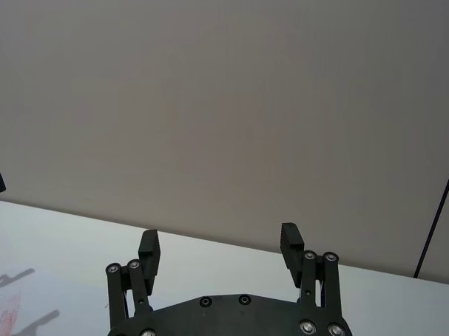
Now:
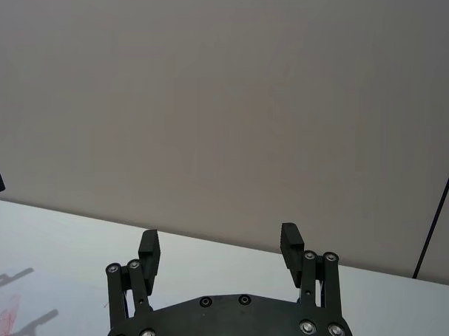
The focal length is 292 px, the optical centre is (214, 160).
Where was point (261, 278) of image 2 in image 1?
[261, 278]
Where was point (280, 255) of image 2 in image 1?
[280, 254]
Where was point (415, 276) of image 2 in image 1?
[416, 276]
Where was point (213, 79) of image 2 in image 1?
[212, 79]
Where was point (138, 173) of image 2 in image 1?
[138, 174]
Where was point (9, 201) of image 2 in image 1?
[10, 201]
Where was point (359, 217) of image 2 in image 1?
[360, 217]
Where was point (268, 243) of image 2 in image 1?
[268, 243]
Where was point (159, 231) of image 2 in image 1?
[159, 231]
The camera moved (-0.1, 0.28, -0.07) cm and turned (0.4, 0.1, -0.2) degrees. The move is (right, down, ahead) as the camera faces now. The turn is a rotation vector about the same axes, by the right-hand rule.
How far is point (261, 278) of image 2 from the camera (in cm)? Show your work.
In image 1: (261, 278)
Lens distortion: small
With the camera's turn undone = (261, 278) rotated by (-0.4, -0.1, 0.2) degrees = (260, 281)
Parallax in y = 281 - 278 = 3 px, too small to triangulate
Estimated depth ≈ 36.7 cm
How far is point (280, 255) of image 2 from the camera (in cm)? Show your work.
In image 1: (280, 254)
Lens distortion: small
With the camera's turn undone = (280, 254) rotated by (-0.4, -0.1, 0.2) degrees = (279, 256)
Parallax in x = 279 - 280 = -1 px, too small to triangulate
Estimated depth ≈ 40.3 cm
